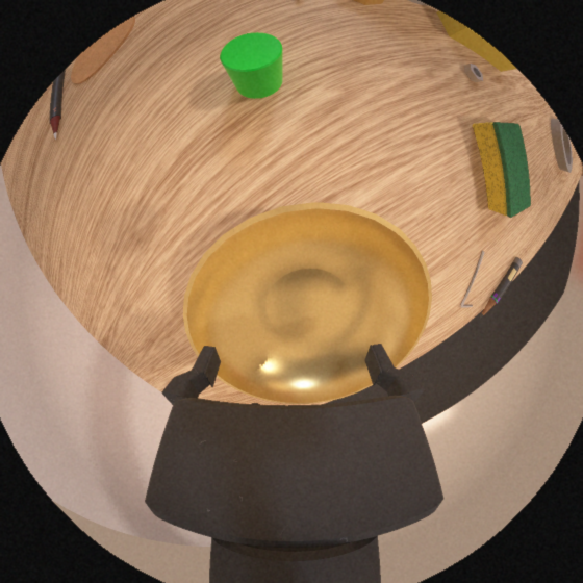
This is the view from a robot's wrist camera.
What distance is the marker located at column 503, row 284 from the camera at (mm)? Leave out the unit. 159
Find the distance between the marker located at column 503, row 284 and the cylinder located at column 255, row 78. (in mm) Leave out the unit. 343
Guess how far the hex key located at column 472, row 281 is from the lens. (in mm) Leave out the unit. 163
